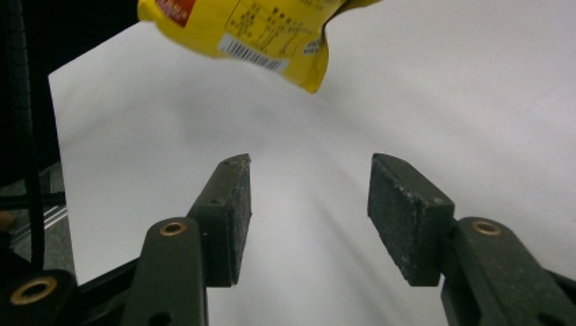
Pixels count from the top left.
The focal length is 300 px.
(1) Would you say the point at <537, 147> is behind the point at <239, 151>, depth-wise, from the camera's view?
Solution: No.
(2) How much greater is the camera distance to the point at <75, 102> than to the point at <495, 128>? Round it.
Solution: Around 5 inches.
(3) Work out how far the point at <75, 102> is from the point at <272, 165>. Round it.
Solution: Around 9 inches.
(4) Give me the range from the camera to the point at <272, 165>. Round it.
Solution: Around 7 inches.
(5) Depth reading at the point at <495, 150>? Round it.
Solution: Around 6 inches.
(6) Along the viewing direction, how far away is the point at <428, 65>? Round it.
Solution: Around 8 inches.
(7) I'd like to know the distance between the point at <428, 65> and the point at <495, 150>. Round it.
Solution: Around 3 inches.
